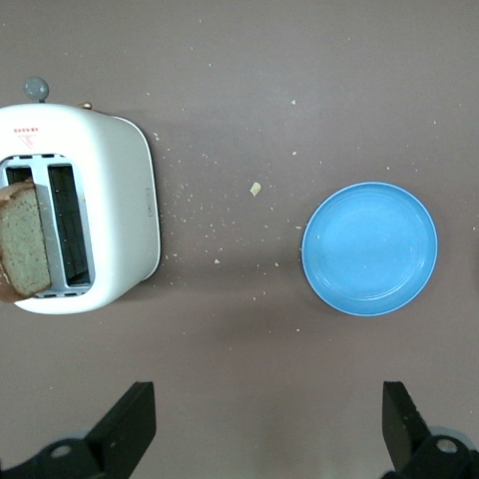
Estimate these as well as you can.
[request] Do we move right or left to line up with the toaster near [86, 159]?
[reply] left
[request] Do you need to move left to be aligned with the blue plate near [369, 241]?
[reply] no
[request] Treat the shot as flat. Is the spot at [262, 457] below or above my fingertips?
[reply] below
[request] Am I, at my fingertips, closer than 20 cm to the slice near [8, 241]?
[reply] no
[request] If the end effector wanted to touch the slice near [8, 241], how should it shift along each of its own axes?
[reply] 24.9 cm left, then 4.8 cm up, then 18.7 cm forward
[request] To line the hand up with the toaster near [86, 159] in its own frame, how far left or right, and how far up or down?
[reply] 20.3 cm left, then 12.8 cm up
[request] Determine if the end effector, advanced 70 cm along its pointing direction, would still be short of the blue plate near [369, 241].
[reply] no
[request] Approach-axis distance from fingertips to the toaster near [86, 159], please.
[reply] 24.0 cm
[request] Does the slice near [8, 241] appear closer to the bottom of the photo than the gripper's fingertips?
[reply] no
